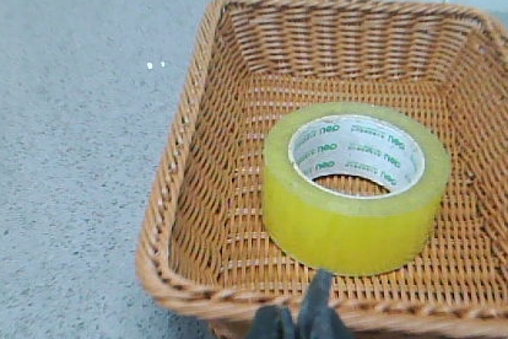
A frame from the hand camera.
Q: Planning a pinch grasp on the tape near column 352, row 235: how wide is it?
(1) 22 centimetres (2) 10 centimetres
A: (2) 10 centimetres
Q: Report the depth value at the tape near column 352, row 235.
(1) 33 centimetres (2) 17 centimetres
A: (1) 33 centimetres
